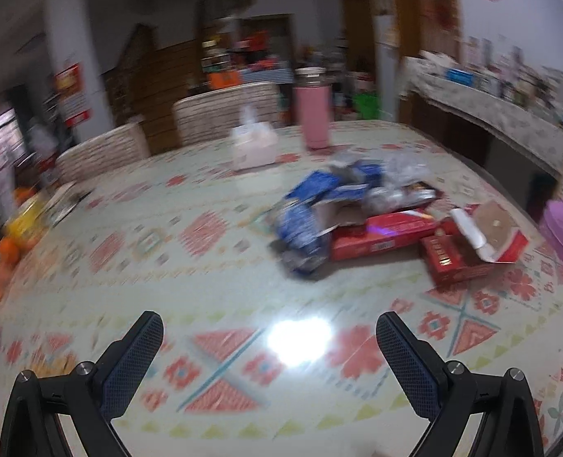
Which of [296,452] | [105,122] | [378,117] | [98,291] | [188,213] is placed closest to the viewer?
[296,452]

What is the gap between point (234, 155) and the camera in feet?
1.593

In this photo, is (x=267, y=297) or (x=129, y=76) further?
(x=129, y=76)

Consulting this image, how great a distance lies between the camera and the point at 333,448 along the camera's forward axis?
0.440 ft

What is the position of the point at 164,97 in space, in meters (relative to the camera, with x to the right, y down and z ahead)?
(-1.725, -2.011, 3.142)

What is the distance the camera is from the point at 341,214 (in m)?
0.272

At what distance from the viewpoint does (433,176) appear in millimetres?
424

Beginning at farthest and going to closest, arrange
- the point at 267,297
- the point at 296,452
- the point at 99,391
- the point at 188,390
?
the point at 267,297, the point at 188,390, the point at 296,452, the point at 99,391

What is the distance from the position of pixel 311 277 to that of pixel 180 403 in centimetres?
18.9

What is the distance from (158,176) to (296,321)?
503 millimetres

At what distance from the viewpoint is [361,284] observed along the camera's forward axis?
0.258 meters

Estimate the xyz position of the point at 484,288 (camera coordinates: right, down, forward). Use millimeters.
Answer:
(242, 67, 222)

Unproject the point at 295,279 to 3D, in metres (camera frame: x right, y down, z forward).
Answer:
(0.016, 0.056, 0.273)

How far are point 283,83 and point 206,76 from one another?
90.1 cm

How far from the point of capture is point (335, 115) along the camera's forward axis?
3413 mm

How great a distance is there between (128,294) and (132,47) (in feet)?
15.193

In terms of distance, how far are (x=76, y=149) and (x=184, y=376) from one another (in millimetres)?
938

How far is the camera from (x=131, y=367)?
0.234ft

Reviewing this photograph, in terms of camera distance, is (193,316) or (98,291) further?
(98,291)

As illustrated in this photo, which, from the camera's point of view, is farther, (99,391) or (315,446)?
(315,446)

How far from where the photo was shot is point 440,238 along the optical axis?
0.852 feet

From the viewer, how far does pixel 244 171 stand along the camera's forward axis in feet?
1.658

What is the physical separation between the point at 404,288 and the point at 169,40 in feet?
16.150
